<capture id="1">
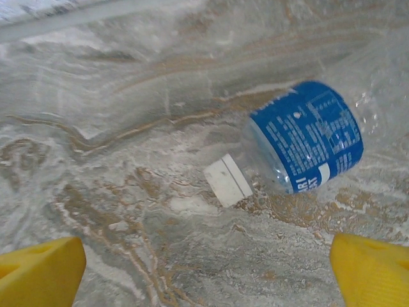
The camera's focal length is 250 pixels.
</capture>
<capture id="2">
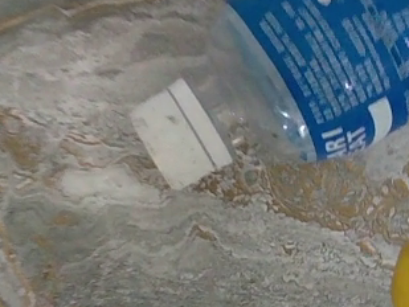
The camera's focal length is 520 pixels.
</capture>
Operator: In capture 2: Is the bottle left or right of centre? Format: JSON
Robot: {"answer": "right"}
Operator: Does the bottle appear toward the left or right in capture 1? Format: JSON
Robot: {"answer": "right"}
